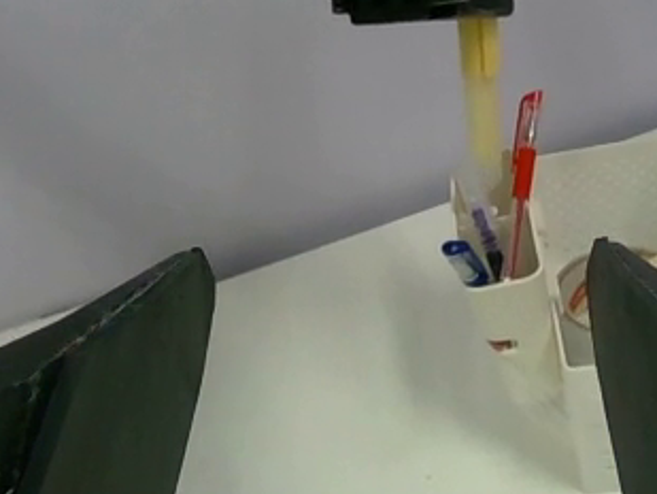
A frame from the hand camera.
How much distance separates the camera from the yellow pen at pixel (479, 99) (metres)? around 0.459 metres
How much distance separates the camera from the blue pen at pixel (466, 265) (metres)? around 0.426 metres
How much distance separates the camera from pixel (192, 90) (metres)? around 0.649 metres
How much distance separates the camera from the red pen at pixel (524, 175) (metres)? around 0.467 metres
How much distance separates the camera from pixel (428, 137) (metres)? around 0.712 metres
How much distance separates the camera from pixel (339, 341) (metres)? around 0.632 metres
